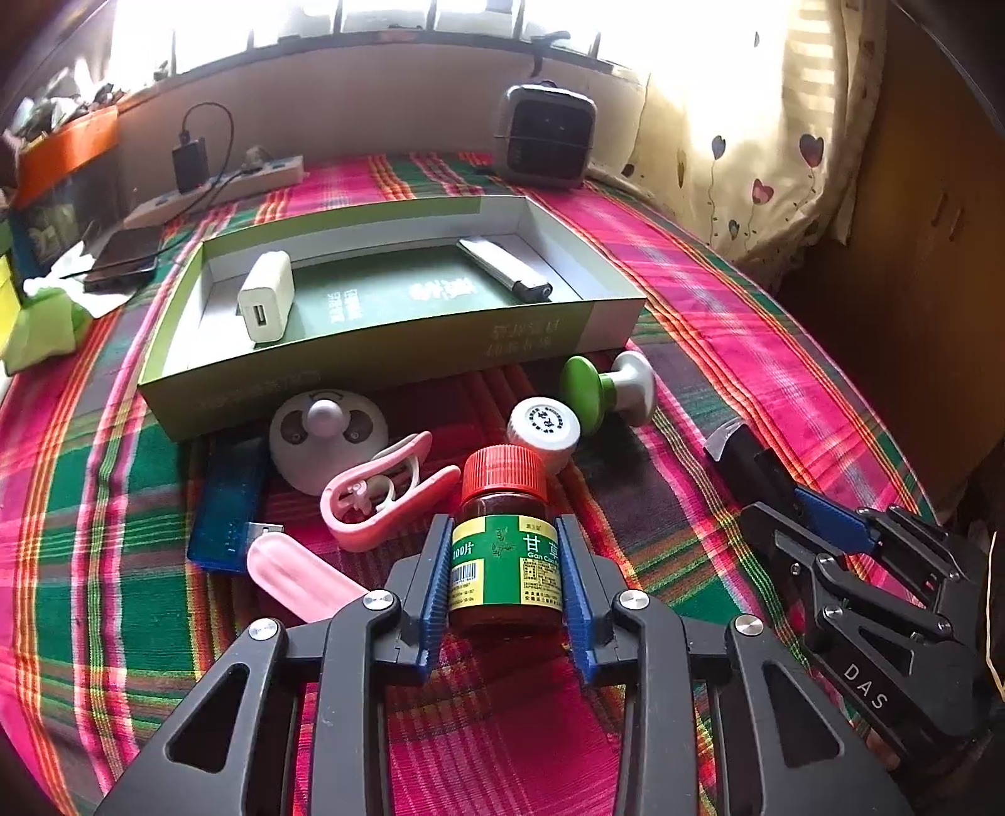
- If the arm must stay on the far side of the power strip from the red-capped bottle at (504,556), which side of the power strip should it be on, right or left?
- left
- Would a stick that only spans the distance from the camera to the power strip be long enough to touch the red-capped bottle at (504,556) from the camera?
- yes
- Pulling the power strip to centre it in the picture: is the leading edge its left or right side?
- right
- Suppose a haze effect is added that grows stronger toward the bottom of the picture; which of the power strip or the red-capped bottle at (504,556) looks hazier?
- the red-capped bottle
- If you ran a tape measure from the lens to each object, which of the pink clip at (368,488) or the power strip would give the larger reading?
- the power strip
